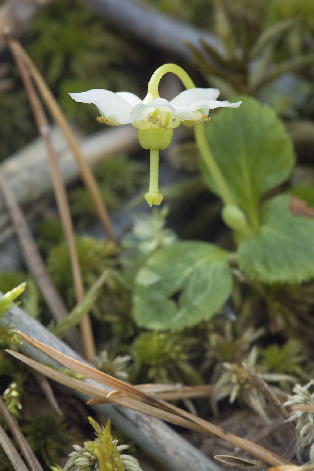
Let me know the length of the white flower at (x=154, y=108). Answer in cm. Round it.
Around 2 centimeters.
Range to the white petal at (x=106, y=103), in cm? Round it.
Around 5 centimeters.
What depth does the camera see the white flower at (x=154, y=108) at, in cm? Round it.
Around 5 centimeters.
